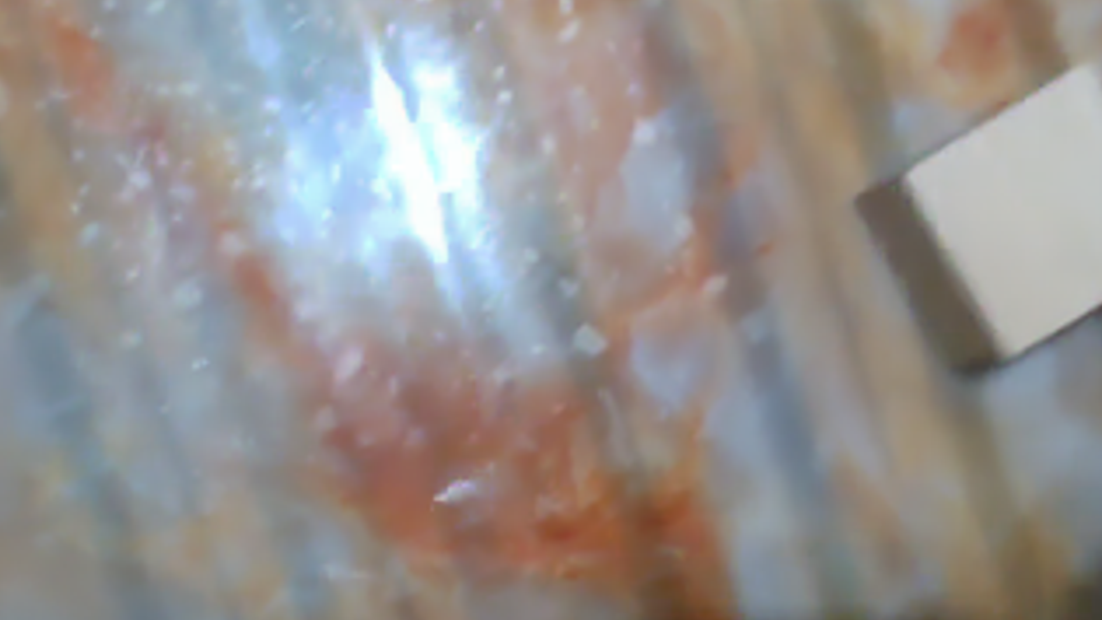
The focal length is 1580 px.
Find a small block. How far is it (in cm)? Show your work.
Pixel: (1030, 225)
Opposite edges: (972, 134), (1081, 318)
Apparent size = sqrt((1081 - 972)**2 + (318 - 134)**2) = 214 px
Physical size ~ 5.0 cm
Distance = focal length * physical size / apparent size = 1580 * 5.0 / 214 = 36.9 cm
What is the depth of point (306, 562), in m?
0.429
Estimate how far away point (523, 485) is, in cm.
42.7
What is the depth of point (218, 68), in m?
0.420
